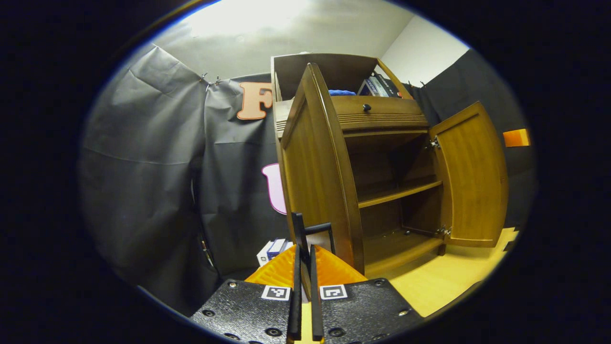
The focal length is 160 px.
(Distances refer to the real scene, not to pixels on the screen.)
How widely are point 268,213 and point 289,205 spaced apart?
37.4 centimetres

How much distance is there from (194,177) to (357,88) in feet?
3.437

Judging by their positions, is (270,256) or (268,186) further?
(268,186)

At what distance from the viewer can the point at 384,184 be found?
28.24 inches

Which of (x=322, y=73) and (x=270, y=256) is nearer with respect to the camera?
(x=270, y=256)

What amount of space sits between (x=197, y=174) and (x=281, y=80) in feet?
2.221

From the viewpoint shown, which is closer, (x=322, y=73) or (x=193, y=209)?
(x=193, y=209)

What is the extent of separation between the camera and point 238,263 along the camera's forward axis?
1.808 feet

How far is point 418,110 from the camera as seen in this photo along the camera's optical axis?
1.351ft

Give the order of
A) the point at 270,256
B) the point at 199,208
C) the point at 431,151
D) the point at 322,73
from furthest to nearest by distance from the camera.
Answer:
the point at 322,73 → the point at 199,208 → the point at 431,151 → the point at 270,256

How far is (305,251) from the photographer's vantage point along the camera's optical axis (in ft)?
0.388

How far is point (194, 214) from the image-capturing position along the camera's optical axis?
0.487 m

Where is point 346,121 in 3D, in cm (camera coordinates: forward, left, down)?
(39.5, -12.1, -17.1)

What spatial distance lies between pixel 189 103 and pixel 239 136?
36.0 cm

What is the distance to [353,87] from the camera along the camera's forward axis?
0.772m

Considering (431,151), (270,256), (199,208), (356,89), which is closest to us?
(270,256)

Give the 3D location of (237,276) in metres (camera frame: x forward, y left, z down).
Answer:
(0.507, 0.305, 0.533)

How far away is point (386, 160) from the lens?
733 millimetres

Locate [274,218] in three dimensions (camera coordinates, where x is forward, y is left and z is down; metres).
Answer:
(0.698, 0.141, 0.238)

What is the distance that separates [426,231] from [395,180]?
1.144 ft

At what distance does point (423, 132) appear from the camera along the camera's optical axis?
0.412 metres

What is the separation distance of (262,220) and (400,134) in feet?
2.303

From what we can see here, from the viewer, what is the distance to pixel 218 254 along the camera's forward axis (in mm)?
511
